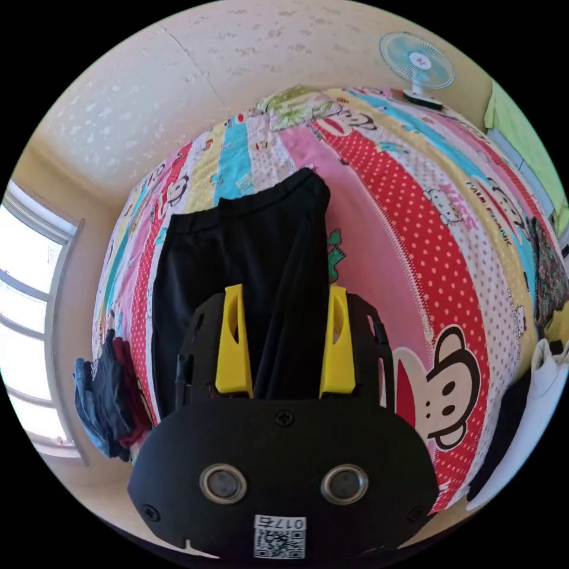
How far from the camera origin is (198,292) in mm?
236

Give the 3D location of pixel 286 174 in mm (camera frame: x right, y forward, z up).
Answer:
(5, 288, 234)

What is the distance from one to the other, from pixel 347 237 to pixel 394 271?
3.06 inches

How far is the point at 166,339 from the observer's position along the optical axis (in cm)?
24.8

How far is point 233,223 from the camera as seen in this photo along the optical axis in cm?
24.9

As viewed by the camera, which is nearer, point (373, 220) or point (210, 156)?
point (373, 220)

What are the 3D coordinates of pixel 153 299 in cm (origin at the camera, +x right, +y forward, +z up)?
(-26.3, 27.4, -1.8)

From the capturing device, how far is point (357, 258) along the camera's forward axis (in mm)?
198

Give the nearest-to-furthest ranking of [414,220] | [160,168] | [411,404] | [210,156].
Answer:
1. [411,404]
2. [414,220]
3. [210,156]
4. [160,168]

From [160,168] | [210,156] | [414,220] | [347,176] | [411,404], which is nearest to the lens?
[411,404]

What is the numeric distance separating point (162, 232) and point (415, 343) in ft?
1.89

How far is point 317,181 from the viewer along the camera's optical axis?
218 mm

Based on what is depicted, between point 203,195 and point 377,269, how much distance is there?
41.5 cm

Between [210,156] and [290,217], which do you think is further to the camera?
[210,156]

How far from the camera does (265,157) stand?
1.076 feet

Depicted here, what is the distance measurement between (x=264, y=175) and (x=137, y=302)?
0.43 m

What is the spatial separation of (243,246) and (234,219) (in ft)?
0.19

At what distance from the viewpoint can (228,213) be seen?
0.26 meters

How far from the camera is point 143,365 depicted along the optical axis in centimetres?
26.5

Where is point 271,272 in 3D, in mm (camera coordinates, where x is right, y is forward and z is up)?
(-16, 212, 23)

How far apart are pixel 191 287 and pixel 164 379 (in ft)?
0.60

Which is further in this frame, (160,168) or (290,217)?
(160,168)

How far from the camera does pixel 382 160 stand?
22.2 cm
